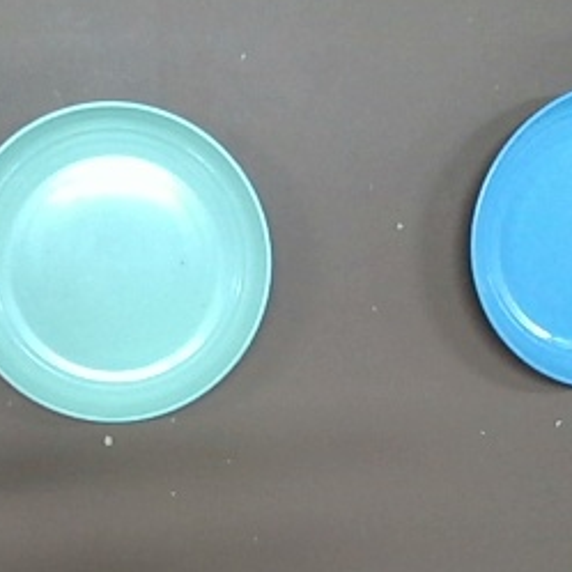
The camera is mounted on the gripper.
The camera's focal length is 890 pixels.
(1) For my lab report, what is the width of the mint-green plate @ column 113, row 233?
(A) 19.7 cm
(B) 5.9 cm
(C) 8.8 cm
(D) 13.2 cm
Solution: A
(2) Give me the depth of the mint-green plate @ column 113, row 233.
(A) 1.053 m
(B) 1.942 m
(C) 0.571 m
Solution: C
